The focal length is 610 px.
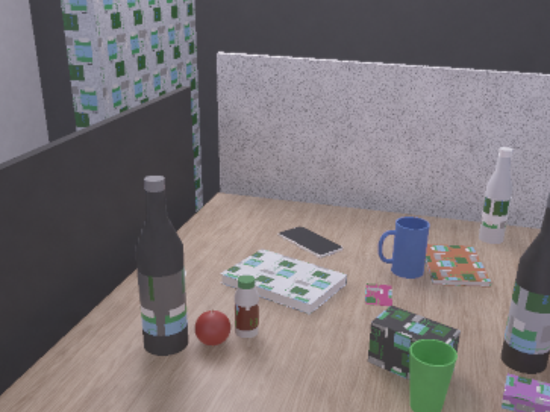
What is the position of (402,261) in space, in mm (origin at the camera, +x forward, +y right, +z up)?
(1281, 272, -118)

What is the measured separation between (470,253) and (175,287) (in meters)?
0.726

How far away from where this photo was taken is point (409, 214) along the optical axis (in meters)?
1.635

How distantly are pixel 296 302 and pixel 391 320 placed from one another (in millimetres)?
235

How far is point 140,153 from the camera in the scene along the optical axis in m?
1.450

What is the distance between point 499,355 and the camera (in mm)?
1028

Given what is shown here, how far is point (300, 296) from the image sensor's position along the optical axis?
1.172 metres

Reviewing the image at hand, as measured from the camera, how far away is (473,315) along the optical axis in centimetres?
114.9

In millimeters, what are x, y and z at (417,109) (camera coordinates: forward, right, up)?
(1580, 372, 249)

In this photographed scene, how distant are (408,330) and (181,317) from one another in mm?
374

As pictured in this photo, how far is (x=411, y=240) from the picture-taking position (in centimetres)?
125.7

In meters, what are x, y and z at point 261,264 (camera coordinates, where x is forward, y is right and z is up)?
(1.298, -0.028, -0.125)

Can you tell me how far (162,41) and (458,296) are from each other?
1587 mm

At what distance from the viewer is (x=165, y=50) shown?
2.373 metres

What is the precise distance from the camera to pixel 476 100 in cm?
153.2

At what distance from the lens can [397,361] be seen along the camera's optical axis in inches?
38.09
